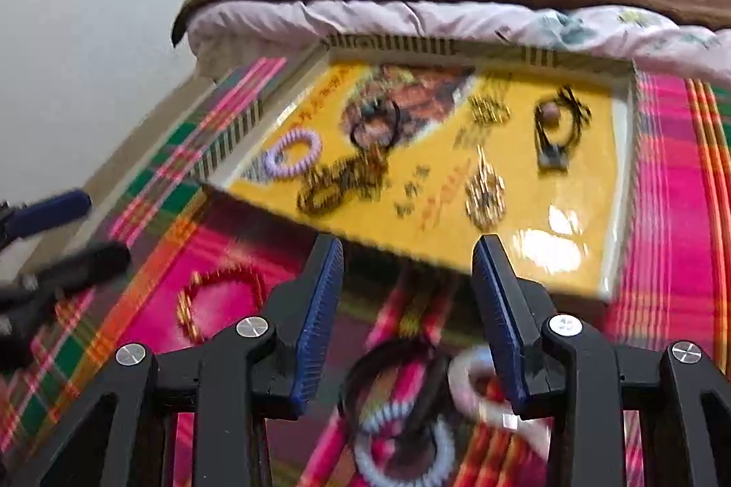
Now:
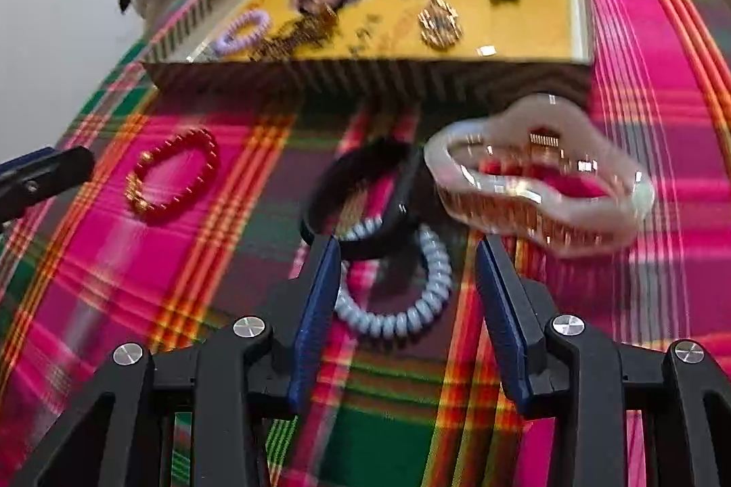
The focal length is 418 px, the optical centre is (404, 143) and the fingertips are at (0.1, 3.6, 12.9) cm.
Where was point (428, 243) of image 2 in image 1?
[440, 431]
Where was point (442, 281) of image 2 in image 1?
[446, 463]
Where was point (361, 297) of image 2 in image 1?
[381, 463]
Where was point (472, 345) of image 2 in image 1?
out of view
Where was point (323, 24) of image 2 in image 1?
[372, 169]
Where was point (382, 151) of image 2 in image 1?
[414, 346]
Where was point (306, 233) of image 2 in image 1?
[341, 407]
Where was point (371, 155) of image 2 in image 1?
[403, 348]
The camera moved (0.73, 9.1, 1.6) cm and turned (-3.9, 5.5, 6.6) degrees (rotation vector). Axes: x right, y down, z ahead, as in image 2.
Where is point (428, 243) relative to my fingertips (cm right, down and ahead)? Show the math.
Match in image 1: (440, 431)
Lens distortion: too large to triangulate
Estimated depth ≈ 16.8 cm
Right of the camera = (x - centre x) × depth / focal length = (428 - 404) × 16.8 / 418 = 1.0 cm
Down from the camera = (y - centre y) × depth / focal length = (243 - 143) × 16.8 / 418 = 4.0 cm
From the fingertips = (right, down, depth) - fingertips = (1.0, 4.0, 16.8) - (0.1, 3.6, 12.9) = (0.9, 0.4, 3.9) cm
Between the fingers? no
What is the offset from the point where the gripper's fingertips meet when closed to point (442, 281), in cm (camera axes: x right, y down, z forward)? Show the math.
Match in image 1: (446, 463)
Lens distortion: too large to triangulate
Estimated depth ≈ 15.5 cm
Right of the camera ≈ 1.5 cm
Down from the camera ≈ 5.3 cm
From the fingertips = (right, down, depth) - fingertips = (1.5, 5.3, 15.5) - (0.1, 3.6, 12.9) = (1.4, 1.7, 2.6) cm
Between the fingers? no
